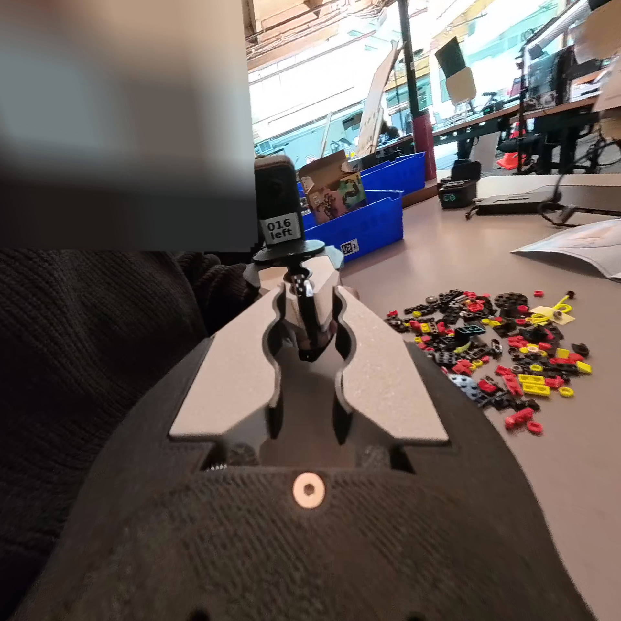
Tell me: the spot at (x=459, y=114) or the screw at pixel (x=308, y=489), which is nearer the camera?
screw at pixel (x=308, y=489)
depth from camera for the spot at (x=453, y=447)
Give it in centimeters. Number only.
6.1
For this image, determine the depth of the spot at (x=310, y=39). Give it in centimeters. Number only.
485.0
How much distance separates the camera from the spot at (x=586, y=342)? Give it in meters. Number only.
0.233
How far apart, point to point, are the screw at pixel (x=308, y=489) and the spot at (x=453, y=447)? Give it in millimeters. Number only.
35
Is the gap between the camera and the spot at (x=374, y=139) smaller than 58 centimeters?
no
